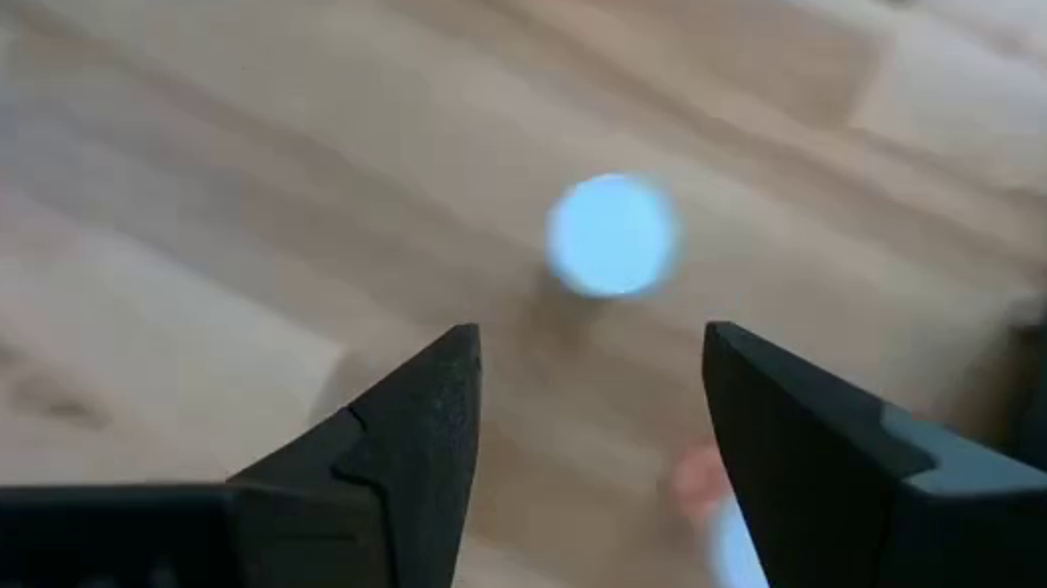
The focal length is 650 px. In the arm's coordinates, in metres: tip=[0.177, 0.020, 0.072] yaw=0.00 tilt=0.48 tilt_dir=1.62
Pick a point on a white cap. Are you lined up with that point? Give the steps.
White cap: pixel (611, 228)
Where the gripper would land: (584, 333)
Offset right in the image ≈ 0.004 m
Offset up in the image ≈ 0.024 m
Image right, in the arm's axes = (cos(yaw), sin(yaw)) = (cos(0.00), sin(0.00)) = (1.000, 0.000)
Image up, in the arm's axes = (-sin(yaw), cos(yaw)) = (0.000, 1.000)
Move = offset right * image right + offset up * image up = 0.004 * (1.000, 0.000) + 0.024 * (0.000, 1.000) = (0.004, 0.024) m
Target = tip + move = (0.177, 0.020) + (0.004, 0.024) = (0.181, 0.044) m
Distance to move = sqrt(0.004^2 + 0.024^2) = 0.024 m
Lined up (within 0.02 m)? 0.024 >= 0.02, so no
